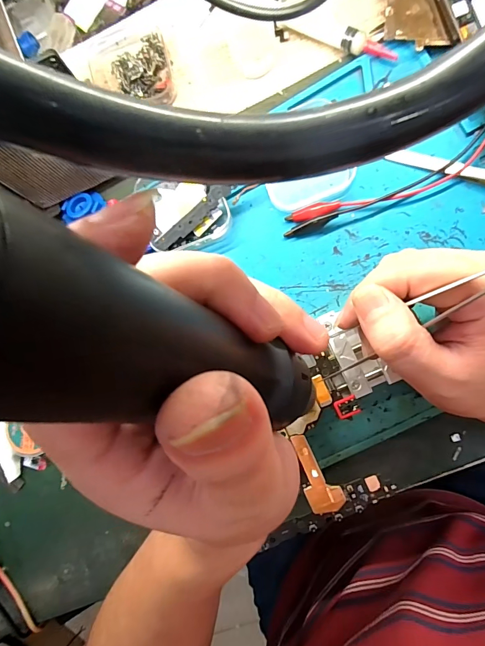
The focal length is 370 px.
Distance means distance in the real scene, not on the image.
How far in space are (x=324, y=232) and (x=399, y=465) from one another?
174mm

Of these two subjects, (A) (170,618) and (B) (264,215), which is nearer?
(A) (170,618)

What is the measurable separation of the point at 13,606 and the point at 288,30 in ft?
1.612

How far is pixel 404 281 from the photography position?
163mm

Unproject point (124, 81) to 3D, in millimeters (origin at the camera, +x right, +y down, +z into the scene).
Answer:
(-88, -182, 296)

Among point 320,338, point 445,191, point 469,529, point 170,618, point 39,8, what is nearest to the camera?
point 320,338

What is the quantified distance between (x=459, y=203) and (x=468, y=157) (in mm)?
30

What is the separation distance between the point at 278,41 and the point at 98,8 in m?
0.152

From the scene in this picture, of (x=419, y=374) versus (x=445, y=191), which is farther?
(x=445, y=191)

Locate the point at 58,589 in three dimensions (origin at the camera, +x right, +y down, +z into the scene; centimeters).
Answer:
(-14.4, 21.0, 28.1)

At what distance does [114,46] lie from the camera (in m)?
0.311

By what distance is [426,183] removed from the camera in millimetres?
257

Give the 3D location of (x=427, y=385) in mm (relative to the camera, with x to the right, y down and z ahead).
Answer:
(84, 29, 161)

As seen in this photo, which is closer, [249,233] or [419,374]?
[419,374]

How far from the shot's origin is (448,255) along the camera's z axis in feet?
0.527

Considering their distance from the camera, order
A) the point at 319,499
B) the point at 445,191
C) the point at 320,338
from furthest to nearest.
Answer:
the point at 445,191
the point at 319,499
the point at 320,338

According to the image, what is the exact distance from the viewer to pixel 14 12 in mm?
328

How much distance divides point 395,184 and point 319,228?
61 millimetres

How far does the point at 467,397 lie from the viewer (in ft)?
0.537

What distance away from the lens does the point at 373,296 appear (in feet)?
0.538

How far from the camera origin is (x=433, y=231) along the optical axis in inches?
10.03

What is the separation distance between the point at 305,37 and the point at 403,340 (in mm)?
259

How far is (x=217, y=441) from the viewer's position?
0.062 meters
